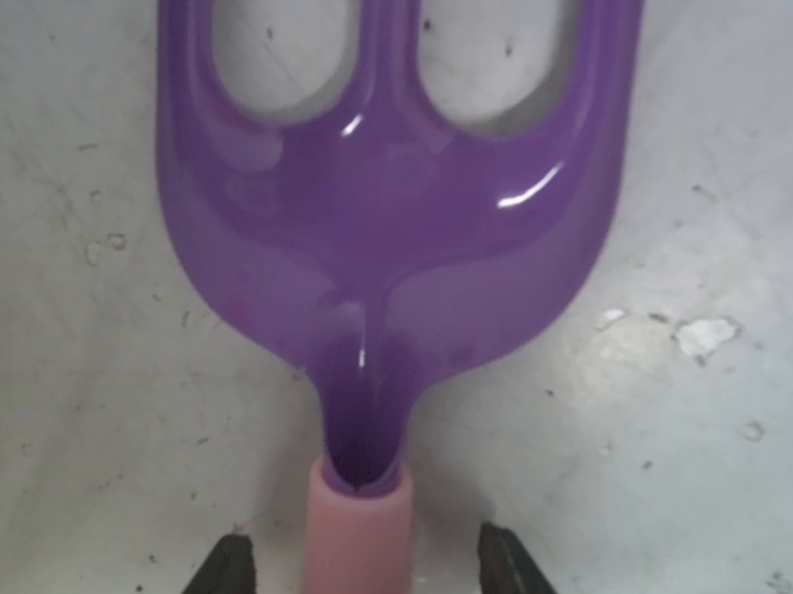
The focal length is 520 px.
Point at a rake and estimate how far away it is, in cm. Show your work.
Pixel: (378, 213)
Endpoints: (178, 258), (597, 258)
Apparent size = 597 − 178 = 419 px
Actual size ≈ 6.5 cm
Distance from the camera = focal length × actual size / apparent size = 520 × 6.5 / 419 = 8.1 cm
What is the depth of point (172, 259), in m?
0.09
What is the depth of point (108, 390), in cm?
9.3
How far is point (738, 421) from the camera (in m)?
0.08
